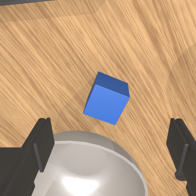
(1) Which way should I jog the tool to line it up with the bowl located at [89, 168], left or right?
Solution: left
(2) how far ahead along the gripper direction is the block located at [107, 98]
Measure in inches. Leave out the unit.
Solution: 1.3
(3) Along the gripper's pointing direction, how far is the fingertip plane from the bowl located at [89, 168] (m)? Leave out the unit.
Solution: 0.063
